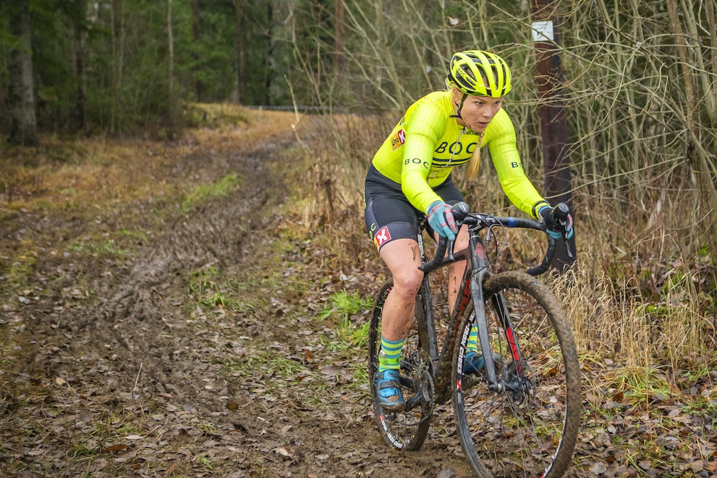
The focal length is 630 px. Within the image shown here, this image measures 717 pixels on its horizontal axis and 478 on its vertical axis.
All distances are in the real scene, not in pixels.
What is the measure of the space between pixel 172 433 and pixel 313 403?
126cm

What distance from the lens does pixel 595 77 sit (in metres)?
7.11

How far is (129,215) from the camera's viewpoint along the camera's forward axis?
12609 mm

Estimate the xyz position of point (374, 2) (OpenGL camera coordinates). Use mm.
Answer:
(305, 4439, -11797)

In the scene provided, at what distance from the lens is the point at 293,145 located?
989 inches

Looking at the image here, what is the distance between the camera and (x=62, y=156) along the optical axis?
1773cm

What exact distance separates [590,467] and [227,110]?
3370 centimetres

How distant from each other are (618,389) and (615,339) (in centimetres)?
62

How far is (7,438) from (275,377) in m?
2.33

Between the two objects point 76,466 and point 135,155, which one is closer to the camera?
point 76,466

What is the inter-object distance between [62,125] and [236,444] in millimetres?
20138

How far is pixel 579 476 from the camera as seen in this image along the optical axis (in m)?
3.73

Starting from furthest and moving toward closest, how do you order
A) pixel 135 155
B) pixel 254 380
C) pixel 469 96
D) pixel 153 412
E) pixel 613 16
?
pixel 135 155, pixel 613 16, pixel 254 380, pixel 153 412, pixel 469 96

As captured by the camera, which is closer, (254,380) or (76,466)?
(76,466)

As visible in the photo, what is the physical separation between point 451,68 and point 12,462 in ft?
12.6

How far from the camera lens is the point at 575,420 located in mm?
2883

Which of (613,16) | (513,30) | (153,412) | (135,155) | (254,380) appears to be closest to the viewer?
(153,412)

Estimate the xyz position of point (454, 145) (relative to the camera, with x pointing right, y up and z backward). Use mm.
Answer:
(638, 618, -4176)

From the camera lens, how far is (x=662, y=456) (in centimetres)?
393

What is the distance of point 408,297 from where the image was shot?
4.10 metres

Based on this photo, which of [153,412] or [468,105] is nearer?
[468,105]

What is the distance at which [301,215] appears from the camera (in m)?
12.0

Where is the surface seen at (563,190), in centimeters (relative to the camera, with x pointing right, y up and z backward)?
(213, 50, -652)
